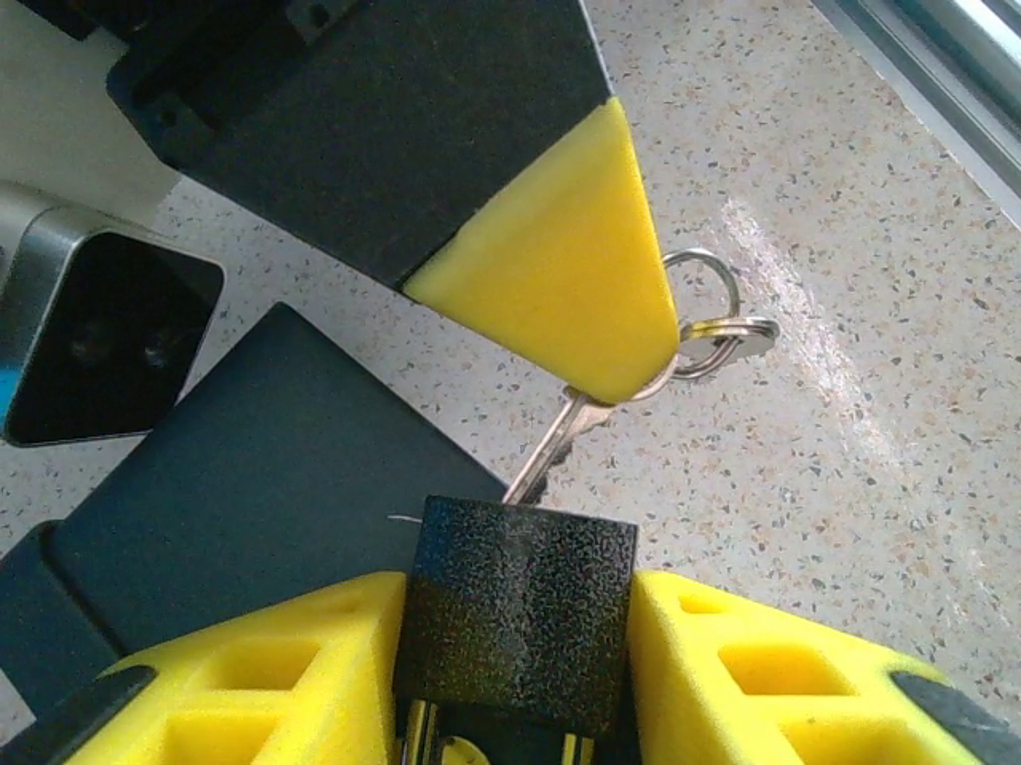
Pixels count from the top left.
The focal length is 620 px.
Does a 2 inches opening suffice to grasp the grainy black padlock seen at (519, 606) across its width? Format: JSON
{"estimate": true}
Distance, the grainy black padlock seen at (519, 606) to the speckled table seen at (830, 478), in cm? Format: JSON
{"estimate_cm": 16.9}
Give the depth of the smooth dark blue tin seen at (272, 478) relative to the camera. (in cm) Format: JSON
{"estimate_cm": 10.5}
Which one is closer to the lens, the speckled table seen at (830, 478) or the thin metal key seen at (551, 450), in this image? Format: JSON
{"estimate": "thin metal key"}
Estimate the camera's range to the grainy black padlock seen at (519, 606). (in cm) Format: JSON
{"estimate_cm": 8.3}
